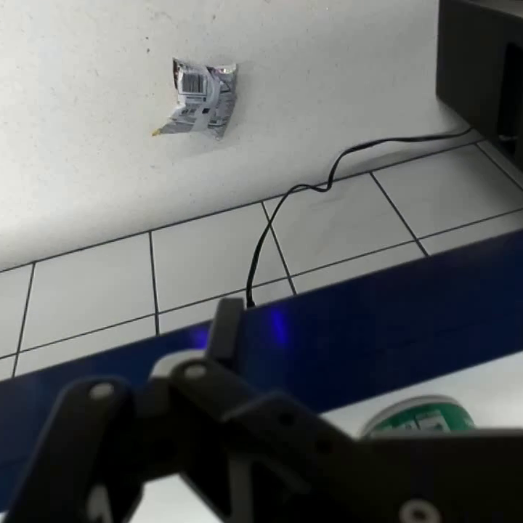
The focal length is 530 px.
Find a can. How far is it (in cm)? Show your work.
Position in the image: (426, 412)
Edges: (372, 418), (466, 411)
Apparent span = √((466 - 372)² + (418 - 411)²) = 94 px
True span ≈ 4.3 cm
Distance = focal length · true span / apparent span = 530 · 4.3 / 94 = 24.2 cm
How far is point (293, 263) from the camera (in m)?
0.812
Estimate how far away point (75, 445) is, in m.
0.089
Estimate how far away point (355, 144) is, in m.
0.915
